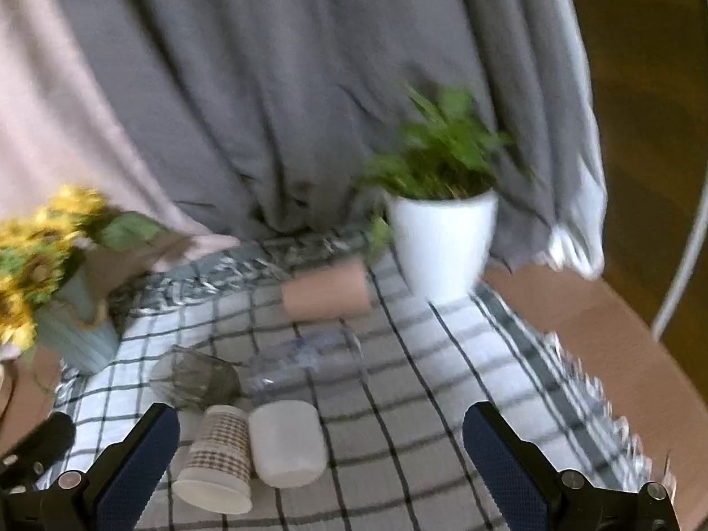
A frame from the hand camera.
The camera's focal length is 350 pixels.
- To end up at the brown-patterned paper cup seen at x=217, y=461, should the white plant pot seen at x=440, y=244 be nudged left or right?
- left
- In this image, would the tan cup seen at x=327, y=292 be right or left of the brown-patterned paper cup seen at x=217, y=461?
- right
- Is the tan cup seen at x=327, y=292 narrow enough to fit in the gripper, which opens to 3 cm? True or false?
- false
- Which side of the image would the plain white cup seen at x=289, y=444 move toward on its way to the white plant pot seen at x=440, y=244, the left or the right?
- right
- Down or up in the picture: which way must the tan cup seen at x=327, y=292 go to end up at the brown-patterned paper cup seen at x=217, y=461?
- down
